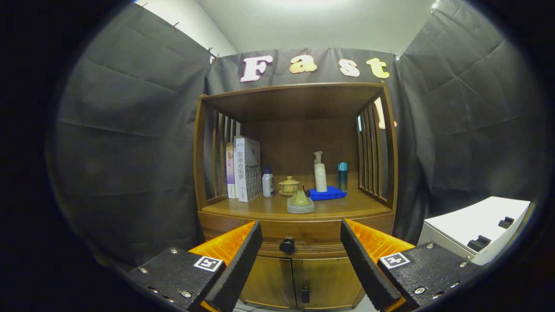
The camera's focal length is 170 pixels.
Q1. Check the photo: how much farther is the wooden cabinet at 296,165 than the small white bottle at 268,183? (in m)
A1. 0.117 m

